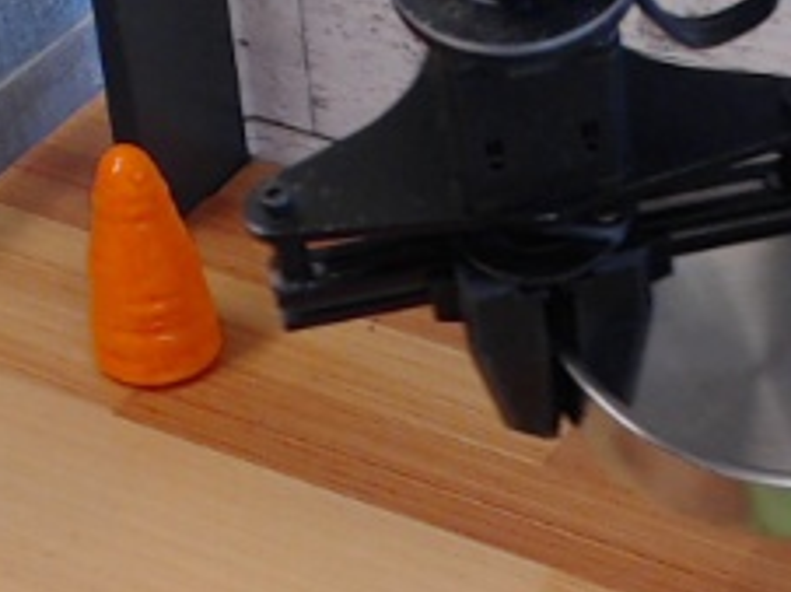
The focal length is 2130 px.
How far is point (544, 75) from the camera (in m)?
0.340
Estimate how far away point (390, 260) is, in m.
0.383
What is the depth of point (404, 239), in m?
0.385
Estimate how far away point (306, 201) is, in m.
0.368
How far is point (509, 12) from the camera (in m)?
0.325
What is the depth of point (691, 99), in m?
0.374
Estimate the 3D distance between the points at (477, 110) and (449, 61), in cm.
1.1
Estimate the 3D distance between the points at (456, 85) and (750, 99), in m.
0.060
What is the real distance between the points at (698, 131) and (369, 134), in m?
0.058
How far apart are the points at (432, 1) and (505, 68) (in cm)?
1.7
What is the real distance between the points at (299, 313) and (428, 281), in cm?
2.4
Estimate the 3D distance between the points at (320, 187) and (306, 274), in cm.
1.9
